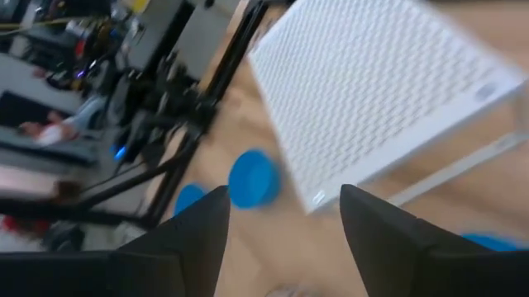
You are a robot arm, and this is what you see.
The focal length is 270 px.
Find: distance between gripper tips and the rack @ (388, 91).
The rack @ (388, 91) is 217 mm away.

